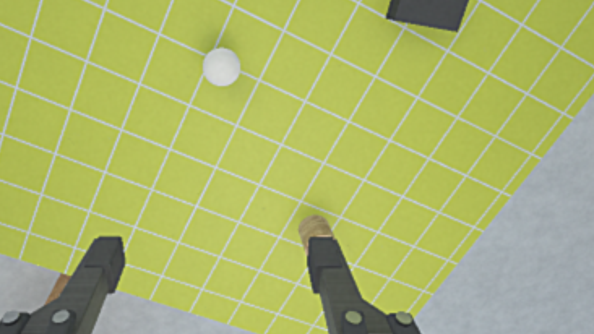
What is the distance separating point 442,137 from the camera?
1.558 feet

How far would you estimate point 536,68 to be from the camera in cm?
46.0

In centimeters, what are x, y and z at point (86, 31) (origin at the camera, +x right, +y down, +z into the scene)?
(-20.0, -12.9, 35.2)

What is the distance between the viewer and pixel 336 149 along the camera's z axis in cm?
45.7

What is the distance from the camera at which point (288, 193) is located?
47.0cm

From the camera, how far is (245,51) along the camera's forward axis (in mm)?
390

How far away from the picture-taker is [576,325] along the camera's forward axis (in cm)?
203.6

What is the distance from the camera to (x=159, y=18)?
36.0 cm

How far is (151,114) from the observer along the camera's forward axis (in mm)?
399

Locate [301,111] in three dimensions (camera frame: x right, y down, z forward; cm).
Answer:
(0.1, -6.1, 42.9)
